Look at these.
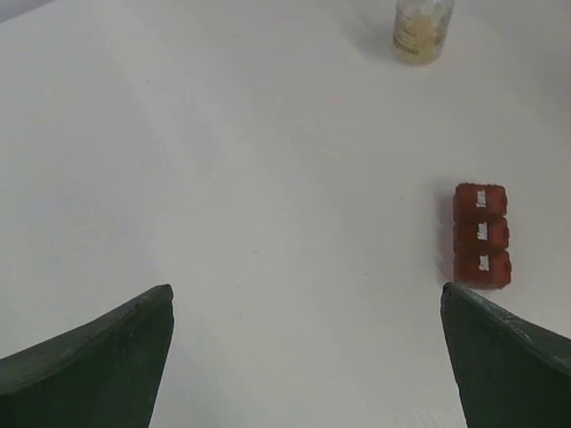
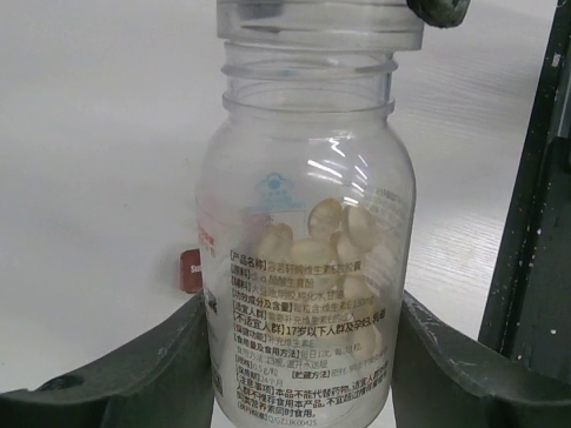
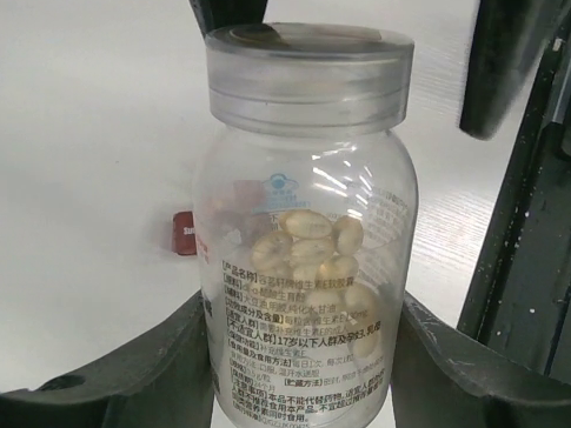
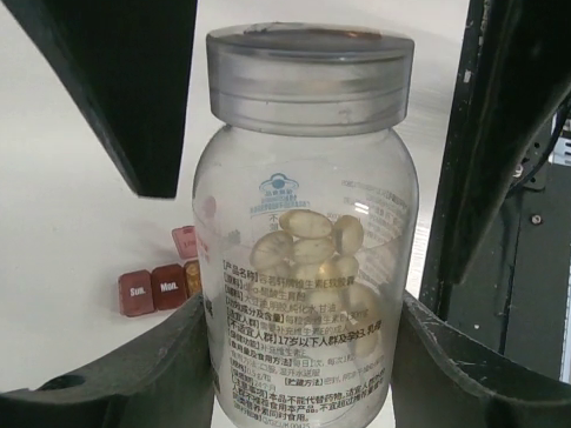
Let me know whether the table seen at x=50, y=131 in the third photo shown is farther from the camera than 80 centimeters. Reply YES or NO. NO.
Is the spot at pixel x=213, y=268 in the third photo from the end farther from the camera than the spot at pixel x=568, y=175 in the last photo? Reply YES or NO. NO.
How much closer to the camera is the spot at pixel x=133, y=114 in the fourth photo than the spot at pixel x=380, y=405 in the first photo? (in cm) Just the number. 20.5
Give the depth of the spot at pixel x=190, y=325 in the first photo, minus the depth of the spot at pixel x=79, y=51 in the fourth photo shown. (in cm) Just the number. 26.4
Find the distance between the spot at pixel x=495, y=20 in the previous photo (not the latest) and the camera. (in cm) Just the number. 7.3
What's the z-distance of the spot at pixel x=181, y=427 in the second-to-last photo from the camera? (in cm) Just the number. 9.9
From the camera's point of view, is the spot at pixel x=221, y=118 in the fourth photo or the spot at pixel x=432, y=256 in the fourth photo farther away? spot at pixel x=432, y=256 in the fourth photo
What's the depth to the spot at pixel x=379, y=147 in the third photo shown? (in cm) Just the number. 8.9
